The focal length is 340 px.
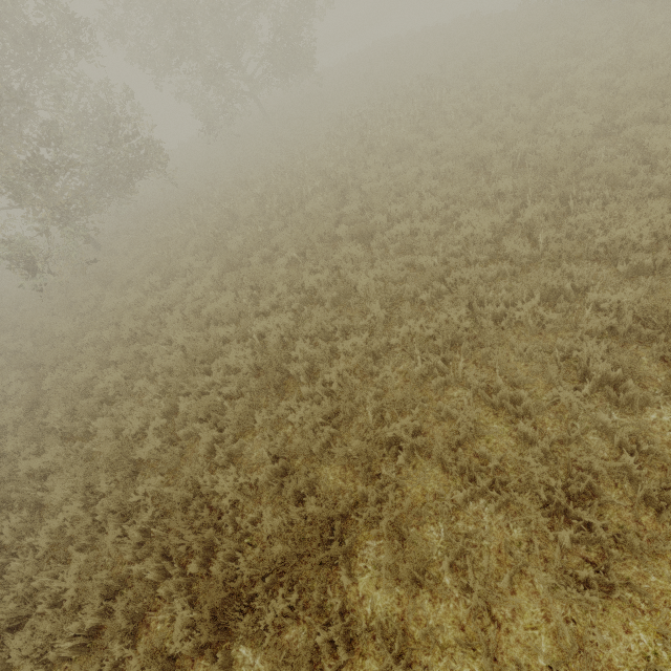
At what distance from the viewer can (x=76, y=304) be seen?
1229 centimetres

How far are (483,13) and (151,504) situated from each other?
33.2 metres

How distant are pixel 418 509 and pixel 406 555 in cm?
50

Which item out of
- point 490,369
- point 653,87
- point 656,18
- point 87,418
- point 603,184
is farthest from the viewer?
point 656,18

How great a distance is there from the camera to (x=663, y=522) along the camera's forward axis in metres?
3.29

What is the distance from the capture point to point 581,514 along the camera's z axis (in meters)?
3.29

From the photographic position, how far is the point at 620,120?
7242mm

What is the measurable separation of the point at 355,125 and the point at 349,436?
13.3m

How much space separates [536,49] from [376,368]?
14.5m

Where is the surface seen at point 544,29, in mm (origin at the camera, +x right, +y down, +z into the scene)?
(9132, -13344, 14648)

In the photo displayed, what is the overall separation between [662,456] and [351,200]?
8.78 metres

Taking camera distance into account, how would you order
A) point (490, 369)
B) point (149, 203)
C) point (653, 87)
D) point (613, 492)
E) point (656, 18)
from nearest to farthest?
point (613, 492), point (490, 369), point (653, 87), point (656, 18), point (149, 203)

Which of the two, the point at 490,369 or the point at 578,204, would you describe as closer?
the point at 490,369

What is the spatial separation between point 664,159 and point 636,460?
19.4 ft

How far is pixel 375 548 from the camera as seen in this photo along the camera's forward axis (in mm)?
4043

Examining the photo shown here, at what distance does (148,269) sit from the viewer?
39.5 feet

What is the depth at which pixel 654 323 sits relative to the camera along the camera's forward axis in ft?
14.6

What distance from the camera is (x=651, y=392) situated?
13.3ft

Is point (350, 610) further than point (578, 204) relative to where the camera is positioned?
No

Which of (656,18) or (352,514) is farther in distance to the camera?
(656,18)

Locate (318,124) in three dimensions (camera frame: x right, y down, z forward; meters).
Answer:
(-0.90, -11.00, 17.47)

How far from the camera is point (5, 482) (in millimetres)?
7109

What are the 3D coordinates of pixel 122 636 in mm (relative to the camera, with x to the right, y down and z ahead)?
(-2710, 3829, 4262)
